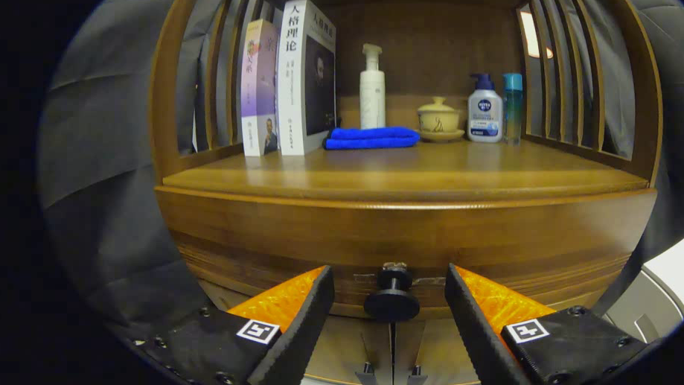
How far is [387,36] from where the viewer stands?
41.0 centimetres

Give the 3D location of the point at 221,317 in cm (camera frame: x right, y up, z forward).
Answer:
(-5.4, -5.9, 7.9)

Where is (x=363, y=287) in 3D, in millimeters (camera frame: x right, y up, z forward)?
(14, -87, 180)

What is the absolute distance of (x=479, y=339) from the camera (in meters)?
0.069

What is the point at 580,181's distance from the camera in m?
0.133

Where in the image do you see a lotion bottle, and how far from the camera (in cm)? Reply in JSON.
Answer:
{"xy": [484, 109], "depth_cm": 33.4}

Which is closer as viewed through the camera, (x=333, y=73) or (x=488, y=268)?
(x=488, y=268)

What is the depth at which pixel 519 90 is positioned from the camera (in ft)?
0.944

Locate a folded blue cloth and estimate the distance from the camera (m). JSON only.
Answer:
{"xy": [371, 137], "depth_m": 0.337}

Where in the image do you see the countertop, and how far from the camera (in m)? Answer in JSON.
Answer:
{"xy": [403, 179], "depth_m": 0.187}

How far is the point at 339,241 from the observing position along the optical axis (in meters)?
0.172

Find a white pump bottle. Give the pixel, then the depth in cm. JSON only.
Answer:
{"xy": [372, 88], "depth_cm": 36.5}

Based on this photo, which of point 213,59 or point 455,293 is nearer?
point 455,293

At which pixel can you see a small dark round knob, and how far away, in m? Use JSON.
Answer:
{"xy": [392, 298], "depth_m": 0.127}

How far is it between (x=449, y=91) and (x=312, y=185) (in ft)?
1.314

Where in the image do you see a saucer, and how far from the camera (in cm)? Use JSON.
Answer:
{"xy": [441, 136], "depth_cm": 35.2}

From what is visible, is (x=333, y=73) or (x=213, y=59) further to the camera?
(x=333, y=73)

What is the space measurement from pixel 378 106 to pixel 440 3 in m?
0.343

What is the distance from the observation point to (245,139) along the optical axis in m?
0.336

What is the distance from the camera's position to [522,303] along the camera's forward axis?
79 millimetres

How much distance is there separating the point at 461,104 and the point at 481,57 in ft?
0.440

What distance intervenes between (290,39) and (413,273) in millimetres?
348

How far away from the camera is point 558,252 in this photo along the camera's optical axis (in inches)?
5.10
